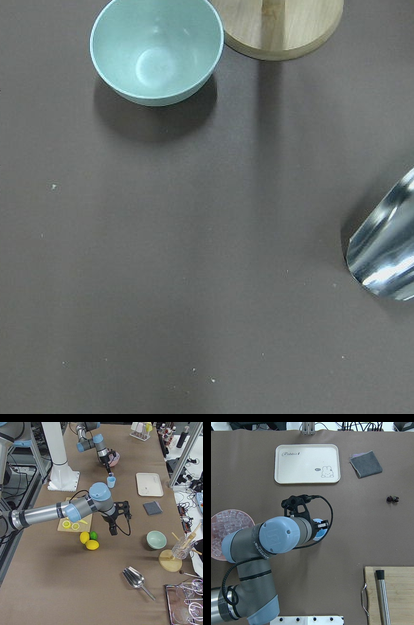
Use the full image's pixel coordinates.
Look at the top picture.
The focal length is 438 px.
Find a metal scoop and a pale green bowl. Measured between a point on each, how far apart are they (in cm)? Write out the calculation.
Metal scoop: pixel (408, 235), depth ≈ 39.2 cm
Pale green bowl: pixel (156, 45), depth ≈ 48.7 cm
Gap in the image plane ≈ 30.2 cm
Depth gap = 48.7 - 39.2 = 9.5 cm
Straight-line distance = √(gap in the image plane² + depth gap²) = √(30.2² + 9.5²) = 31.7 cm
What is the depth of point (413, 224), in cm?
39.2
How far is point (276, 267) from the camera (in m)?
0.420
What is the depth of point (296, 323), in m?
0.405
